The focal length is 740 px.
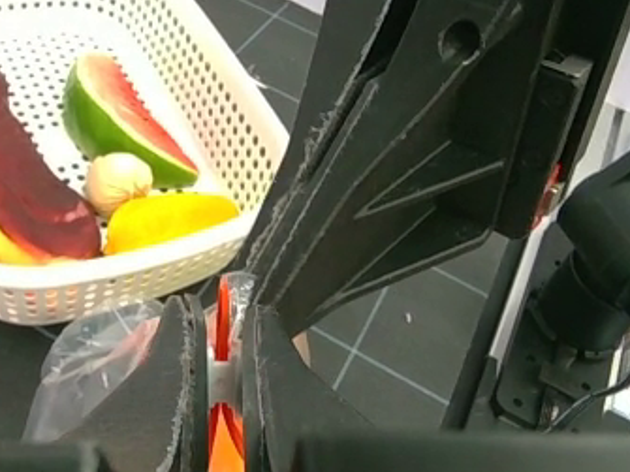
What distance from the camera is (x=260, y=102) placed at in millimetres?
506

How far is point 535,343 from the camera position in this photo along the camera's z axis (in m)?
0.527

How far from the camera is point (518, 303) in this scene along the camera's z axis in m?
0.556

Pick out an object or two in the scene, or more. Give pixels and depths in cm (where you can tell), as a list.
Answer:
- white slider (224, 380)
- watermelon wedge (126, 117): 52.9 cm

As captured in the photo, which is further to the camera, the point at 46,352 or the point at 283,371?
the point at 46,352

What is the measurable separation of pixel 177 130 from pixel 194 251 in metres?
0.201

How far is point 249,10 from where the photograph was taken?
0.726 metres

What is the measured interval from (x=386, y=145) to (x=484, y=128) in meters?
0.038

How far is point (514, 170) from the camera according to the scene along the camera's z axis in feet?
0.637

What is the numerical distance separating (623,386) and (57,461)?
0.548 meters

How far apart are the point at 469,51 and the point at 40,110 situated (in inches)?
18.53

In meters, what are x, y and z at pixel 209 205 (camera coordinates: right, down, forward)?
(-0.071, -0.020, 0.489)

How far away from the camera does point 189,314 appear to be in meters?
0.137

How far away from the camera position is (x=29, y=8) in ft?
2.004

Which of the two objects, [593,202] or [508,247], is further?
[508,247]

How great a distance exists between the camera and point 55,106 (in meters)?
0.563

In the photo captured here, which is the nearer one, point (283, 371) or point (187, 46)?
point (283, 371)

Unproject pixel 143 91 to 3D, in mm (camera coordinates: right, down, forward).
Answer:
(-141, -119, 598)
